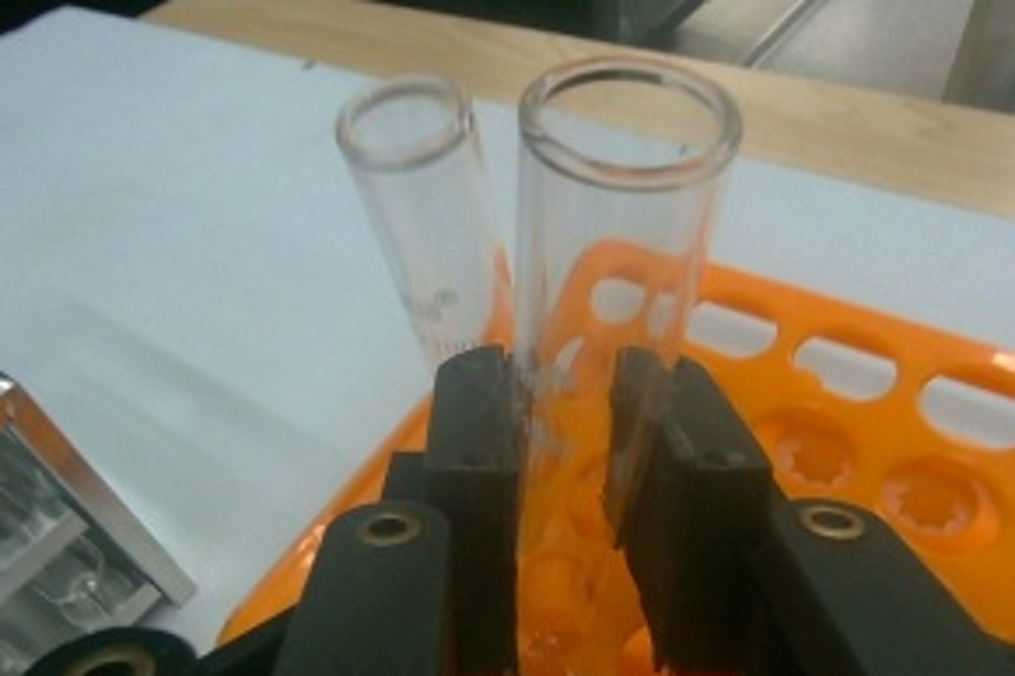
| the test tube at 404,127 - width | 1.3 centimetres |
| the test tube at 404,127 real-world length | 3.1 centimetres |
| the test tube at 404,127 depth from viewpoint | 8.2 centimetres |
